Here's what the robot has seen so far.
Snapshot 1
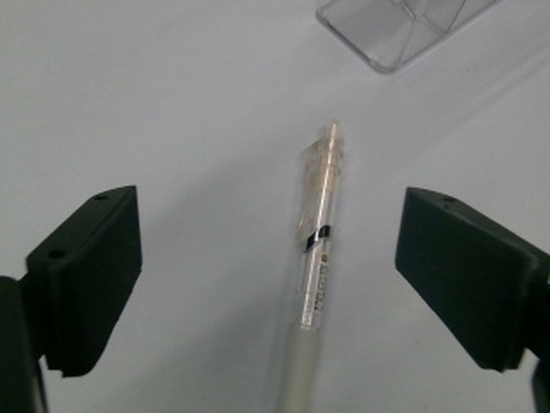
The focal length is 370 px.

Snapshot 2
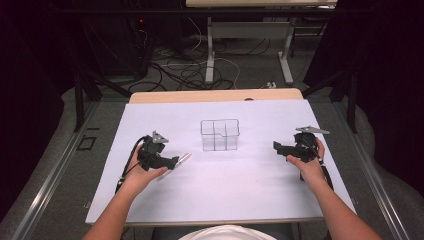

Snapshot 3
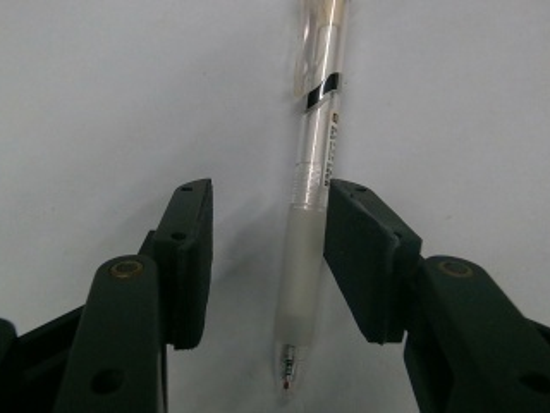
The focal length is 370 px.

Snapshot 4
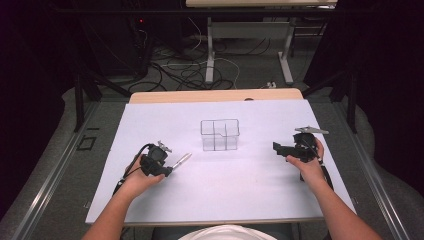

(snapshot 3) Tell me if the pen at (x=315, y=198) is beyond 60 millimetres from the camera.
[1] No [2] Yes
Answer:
2
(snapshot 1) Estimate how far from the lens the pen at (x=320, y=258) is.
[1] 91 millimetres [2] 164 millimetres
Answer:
2
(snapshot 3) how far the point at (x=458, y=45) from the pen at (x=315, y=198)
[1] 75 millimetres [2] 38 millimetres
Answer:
1
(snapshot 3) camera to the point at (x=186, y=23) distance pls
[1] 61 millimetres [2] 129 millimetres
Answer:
2
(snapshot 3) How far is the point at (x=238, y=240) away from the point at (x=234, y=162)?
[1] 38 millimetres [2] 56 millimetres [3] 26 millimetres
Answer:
3
